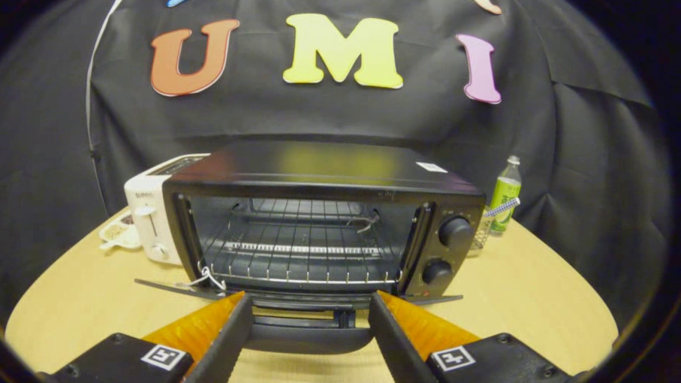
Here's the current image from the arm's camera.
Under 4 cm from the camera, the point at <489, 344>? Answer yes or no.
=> no
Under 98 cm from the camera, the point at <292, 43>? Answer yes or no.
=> yes
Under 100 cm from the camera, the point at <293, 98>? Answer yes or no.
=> yes
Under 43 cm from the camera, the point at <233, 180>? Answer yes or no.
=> yes
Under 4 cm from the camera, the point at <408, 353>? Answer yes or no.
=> no
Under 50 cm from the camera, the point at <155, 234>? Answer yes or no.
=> yes
